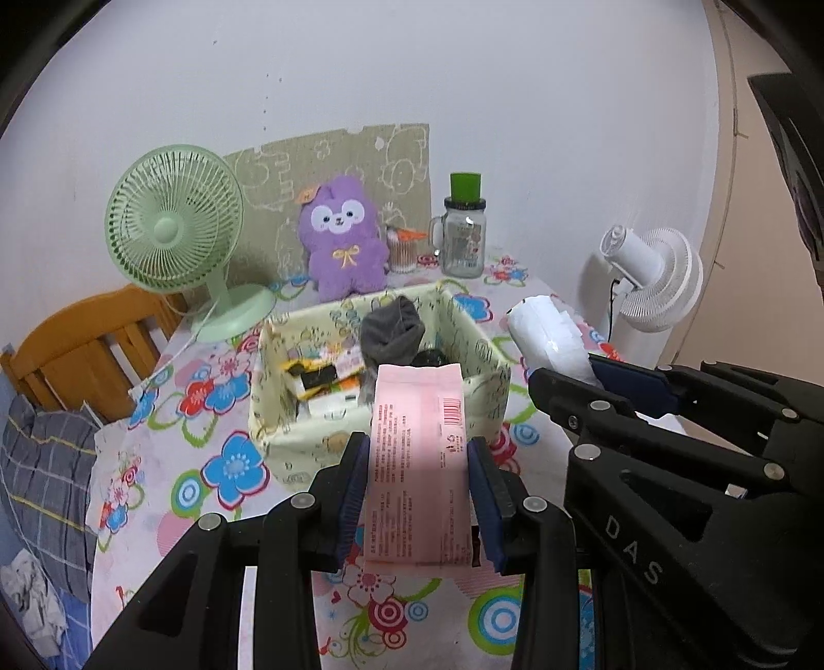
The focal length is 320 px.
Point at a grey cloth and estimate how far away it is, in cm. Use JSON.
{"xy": [393, 329], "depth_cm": 28.5}
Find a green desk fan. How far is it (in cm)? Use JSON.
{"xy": [175, 207], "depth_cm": 27.8}
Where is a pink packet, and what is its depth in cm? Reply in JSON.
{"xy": [416, 522], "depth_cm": 10.3}
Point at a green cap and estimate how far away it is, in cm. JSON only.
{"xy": [464, 184], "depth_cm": 45.7}
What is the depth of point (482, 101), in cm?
46.3
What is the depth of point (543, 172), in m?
0.584
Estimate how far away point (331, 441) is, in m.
0.203
